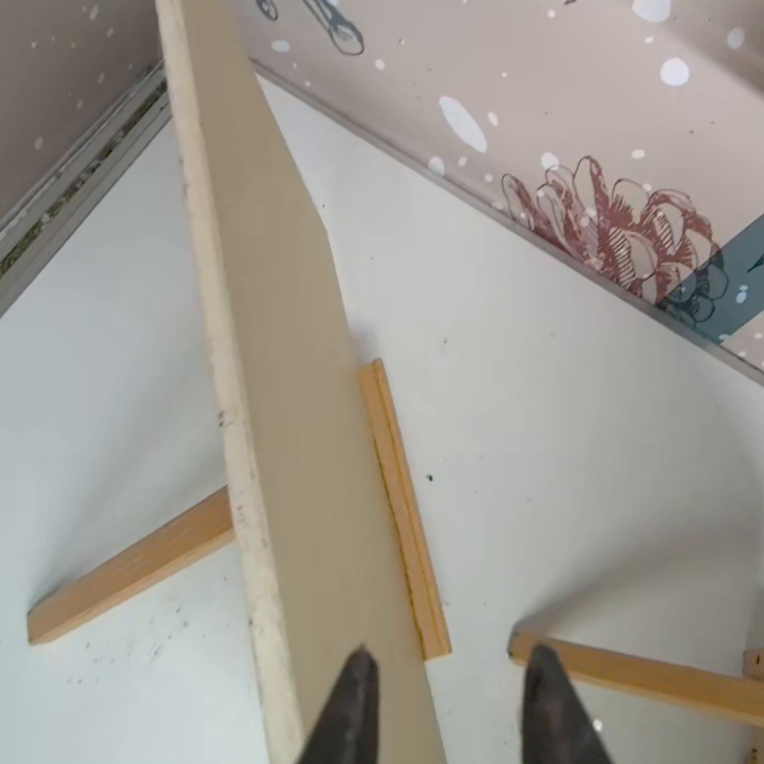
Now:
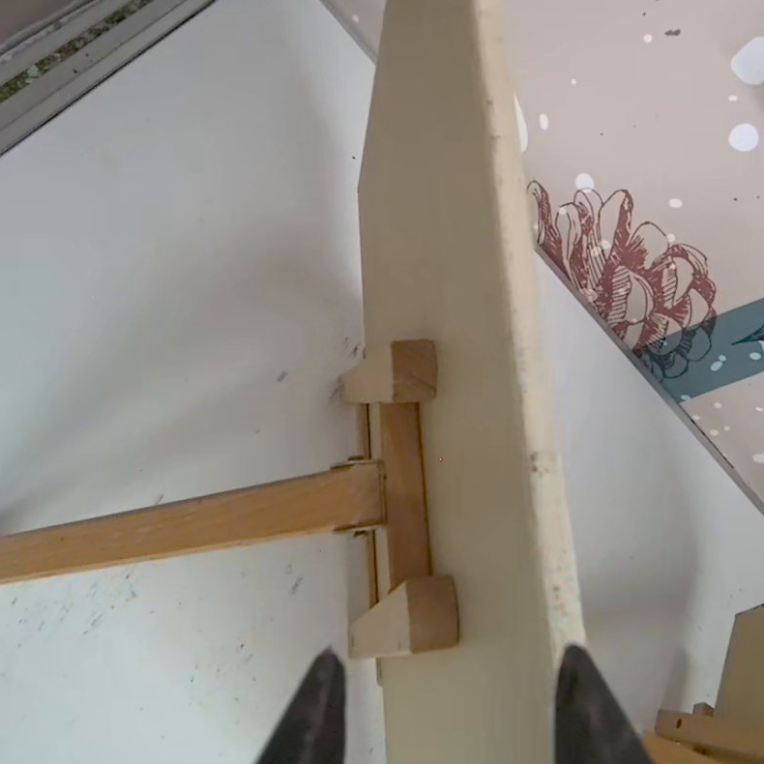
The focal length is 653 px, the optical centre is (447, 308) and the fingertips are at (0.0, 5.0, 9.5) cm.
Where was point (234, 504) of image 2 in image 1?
[190, 518]
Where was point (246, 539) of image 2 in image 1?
[197, 547]
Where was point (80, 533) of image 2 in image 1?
[102, 572]
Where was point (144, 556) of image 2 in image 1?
[143, 580]
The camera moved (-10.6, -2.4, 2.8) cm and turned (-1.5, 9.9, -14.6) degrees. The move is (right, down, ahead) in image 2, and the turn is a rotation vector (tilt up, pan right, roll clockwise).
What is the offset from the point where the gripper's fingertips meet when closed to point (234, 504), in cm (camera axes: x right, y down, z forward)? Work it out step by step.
In image 1: (190, 518)
Lens distortion: small
With the camera's turn undone = (190, 518) rotated by (1.5, -9.9, 14.6) degrees = (4, 426)
Parallax in x = 4 - 234 = -230 px
Pixels from centre = 4 - 447 = -443 px
Depth = (focal length · move right - pixels from centre · move ahead) / parallax = (653 · (-10.6) - (-443) · 2.8) / (-230) = (-6921.8 - (-1240.4)) / (-230) = -5681.4 / (-230) = 24.7 cm
Right of the camera ≈ -8.1 cm
Down from the camera ≈ 7.0 cm
Offset = (right, down, depth) - fingertips = (-8.1, 7.0, 24.7) - (0.0, 5.0, 9.5) = (-8.1, 2.0, 15.2) cm
If I closed now, would that point be between the fingertips? no
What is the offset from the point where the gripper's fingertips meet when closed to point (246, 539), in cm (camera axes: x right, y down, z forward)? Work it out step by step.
In image 1: (197, 547)
Lens distortion: small
With the camera's turn undone = (197, 547) rotated by (1.5, -9.9, 14.6) degrees = (4, 458)
Parallax in x = 4 - 246 = -242 px
Pixels from centre = 4 - 447 = -443 px
Depth = (focal length · move right - pixels from centre · move ahead) / parallax = (653 · (-10.6) - (-443) · 2.8) / (-242) = (-6921.8 - (-1240.4)) / (-242) = -5681.4 / (-242) = 23.5 cm
Right of the camera ≈ -7.3 cm
Down from the camera ≈ 7.8 cm
Offset = (right, down, depth) - fingertips = (-7.3, 7.8, 23.5) - (0.0, 5.0, 9.5) = (-7.3, 2.8, 14.0) cm
If I closed now, would that point be between the fingertips? no
